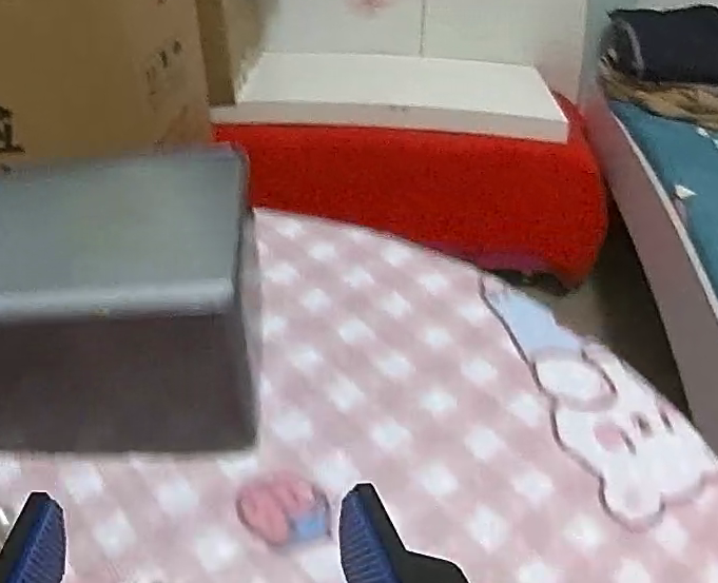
Depth order question: does the spot at pixel 250,475 come after the spot at pixel 575,168 going away from the camera? (yes/no)

no

Do you think the spot at pixel 601,93 or the spot at pixel 273,228 is closer to the camera?

spot at pixel 273,228

Find the depth of the spot at pixel 282,37. Measure in centimeters. Leave out the unit.

143.4

Along the viewing direction, how far away is the spot at pixel 517,59? Measure in centimeters. Leave out the unit.

143.3

How far do you reckon the spot at pixel 250,475 is from the spot at pixel 282,37? Measure in centimeters. Leave out the unit.

139.1

Less than 9 cm from the camera: is that where the spot at pixel 158,512 is? (yes/no)

no

How far are the spot at pixel 575,168 and the spot at pixel 273,228 from each other? Measure in centimeters. Leave out the unit.

101.3

Not the pixel distance, the real one: how far is the spot at pixel 158,512 from the spot at pixel 601,93? Measure in centimeters. Leave out the unit.

135.2

